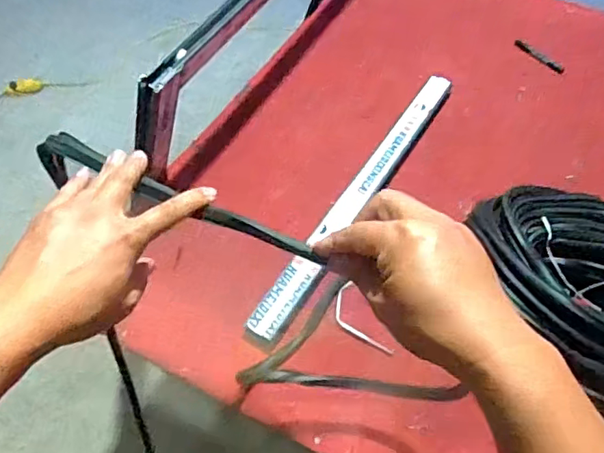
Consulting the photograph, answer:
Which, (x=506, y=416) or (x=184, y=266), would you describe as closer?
(x=506, y=416)

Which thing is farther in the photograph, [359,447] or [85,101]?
[85,101]

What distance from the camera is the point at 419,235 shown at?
362 millimetres

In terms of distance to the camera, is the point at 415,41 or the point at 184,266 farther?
the point at 415,41

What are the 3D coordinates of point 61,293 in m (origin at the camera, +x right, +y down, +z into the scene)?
(-0.174, 0.049, 0.408)

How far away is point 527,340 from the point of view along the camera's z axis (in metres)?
0.341

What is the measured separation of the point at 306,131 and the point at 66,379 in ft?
3.516

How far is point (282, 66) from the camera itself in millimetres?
1274

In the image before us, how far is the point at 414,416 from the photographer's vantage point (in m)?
0.730

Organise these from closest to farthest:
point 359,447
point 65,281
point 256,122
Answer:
point 65,281 → point 359,447 → point 256,122

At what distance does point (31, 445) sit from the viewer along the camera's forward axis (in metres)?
1.550

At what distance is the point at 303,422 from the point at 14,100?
219.9 centimetres

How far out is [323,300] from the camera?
2.717 ft

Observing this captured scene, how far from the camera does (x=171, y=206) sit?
48.3 centimetres

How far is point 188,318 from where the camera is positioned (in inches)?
34.03

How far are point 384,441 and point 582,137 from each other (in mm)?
812

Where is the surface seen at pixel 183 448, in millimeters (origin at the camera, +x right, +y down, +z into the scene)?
(-314, 591, 1477)

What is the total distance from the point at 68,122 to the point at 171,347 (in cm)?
200.2

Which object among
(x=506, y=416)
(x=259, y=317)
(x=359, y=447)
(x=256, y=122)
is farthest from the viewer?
(x=256, y=122)

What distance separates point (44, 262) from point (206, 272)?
47.7cm

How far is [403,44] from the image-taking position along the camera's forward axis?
136.2 centimetres

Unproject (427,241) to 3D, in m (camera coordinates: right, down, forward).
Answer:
(0.084, 0.010, 0.362)

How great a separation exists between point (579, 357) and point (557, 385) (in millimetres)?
414
